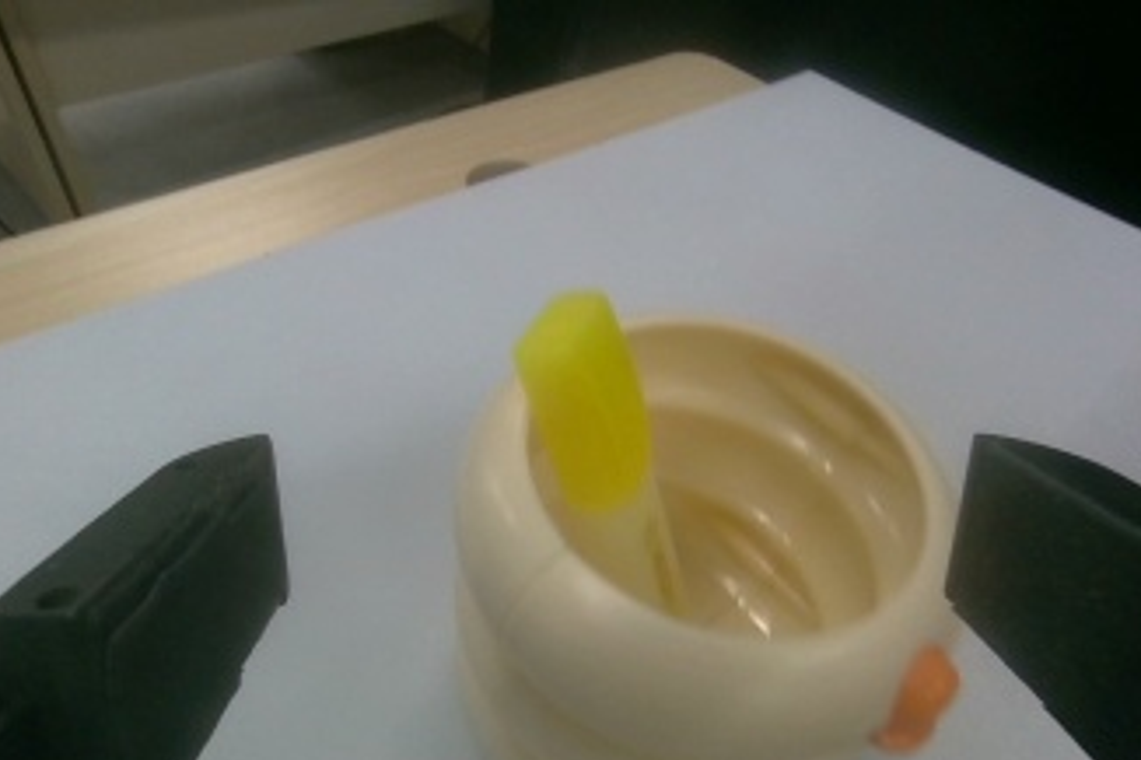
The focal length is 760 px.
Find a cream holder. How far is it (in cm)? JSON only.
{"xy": [666, 726], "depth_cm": 12.5}
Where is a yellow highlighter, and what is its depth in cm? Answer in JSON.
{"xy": [579, 372], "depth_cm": 13.8}
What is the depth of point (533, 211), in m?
0.38
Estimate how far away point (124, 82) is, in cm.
128.4
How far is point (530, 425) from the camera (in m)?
0.15
